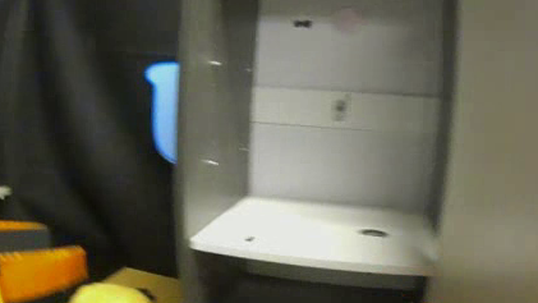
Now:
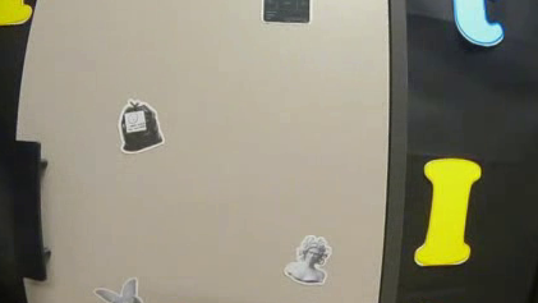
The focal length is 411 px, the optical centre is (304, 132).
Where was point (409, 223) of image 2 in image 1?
hidden
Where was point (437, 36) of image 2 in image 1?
out of view
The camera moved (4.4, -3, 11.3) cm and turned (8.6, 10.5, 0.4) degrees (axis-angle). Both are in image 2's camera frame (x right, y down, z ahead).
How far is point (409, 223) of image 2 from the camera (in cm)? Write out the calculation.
In image 1: hidden, so can't triangulate
Depth ~ 85.9 cm
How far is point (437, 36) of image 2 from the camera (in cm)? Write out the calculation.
In image 1: out of view, so can't triangulate
Depth ~ 90.1 cm
